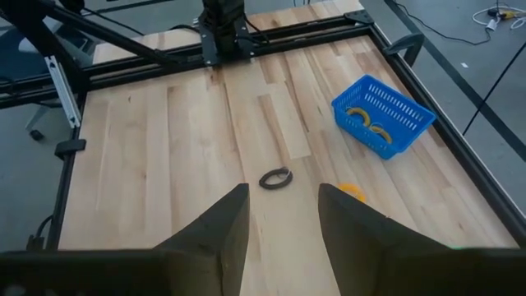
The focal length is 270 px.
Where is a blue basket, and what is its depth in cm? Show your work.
Pixel: (397, 114)
Edge pixels: (361, 141), (397, 91)
Span in pixels = sqrt((397 - 361)^2 + (141 - 91)^2) = 62 px
True span ≈ 12.0 cm
Distance from the camera = focal length * true span / span in pixels = 270 * 12.0 / 62 = 52.3 cm
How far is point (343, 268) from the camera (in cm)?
8.2
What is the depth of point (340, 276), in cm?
8.4
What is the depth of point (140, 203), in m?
0.48
